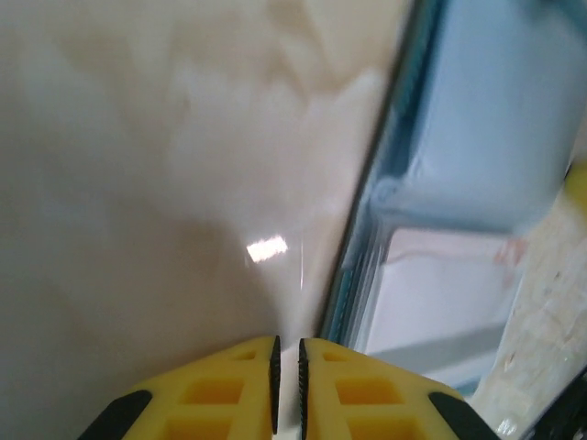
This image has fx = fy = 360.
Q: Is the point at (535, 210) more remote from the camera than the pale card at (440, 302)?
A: yes
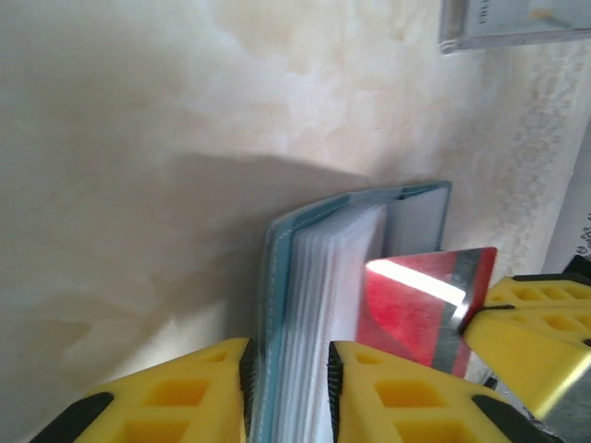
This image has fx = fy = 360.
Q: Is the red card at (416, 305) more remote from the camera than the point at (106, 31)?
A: yes
